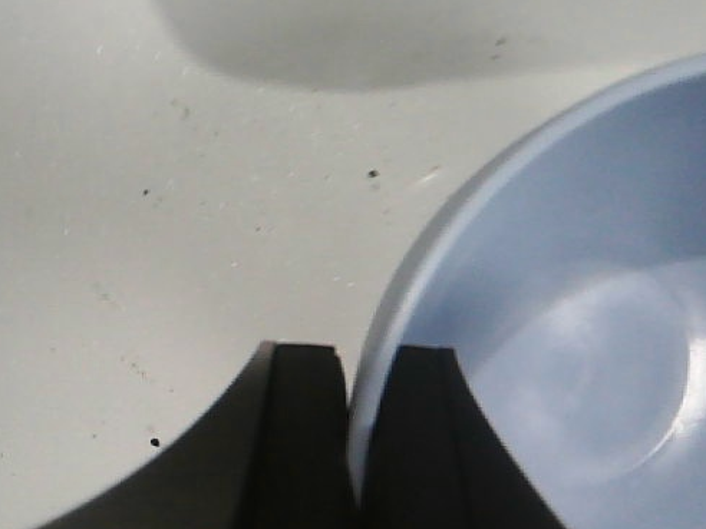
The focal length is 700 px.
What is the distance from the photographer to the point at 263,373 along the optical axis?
0.339ft

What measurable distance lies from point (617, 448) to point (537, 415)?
21 mm

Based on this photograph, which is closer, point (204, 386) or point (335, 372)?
point (335, 372)

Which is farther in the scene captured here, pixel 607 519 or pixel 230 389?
pixel 607 519

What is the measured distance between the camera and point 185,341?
234mm

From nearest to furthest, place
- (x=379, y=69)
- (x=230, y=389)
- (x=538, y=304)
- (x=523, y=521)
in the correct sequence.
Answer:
1. (x=523, y=521)
2. (x=230, y=389)
3. (x=538, y=304)
4. (x=379, y=69)

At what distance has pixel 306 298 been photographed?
0.231 m

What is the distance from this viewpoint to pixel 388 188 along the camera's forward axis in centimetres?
22.7

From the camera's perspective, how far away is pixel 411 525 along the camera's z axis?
0.250 ft

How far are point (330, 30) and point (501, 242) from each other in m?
0.114

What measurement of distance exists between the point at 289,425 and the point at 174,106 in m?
0.159

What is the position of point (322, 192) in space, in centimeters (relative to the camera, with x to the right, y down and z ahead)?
(-1.0, -2.3, 22.8)

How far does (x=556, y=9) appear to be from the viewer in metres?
0.221

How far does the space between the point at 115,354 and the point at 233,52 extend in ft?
0.348

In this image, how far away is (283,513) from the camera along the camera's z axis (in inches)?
3.07

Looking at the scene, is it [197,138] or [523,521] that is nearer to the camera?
[523,521]

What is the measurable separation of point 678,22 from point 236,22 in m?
0.141

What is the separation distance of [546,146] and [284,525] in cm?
8.5

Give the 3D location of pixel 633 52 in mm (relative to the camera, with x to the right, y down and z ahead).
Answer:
(90, -68, 223)

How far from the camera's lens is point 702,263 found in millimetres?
157

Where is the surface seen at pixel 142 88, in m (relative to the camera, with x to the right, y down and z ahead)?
(-0.068, -0.057, 0.226)

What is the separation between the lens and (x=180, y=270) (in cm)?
23.2

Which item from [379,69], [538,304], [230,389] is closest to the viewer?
[230,389]
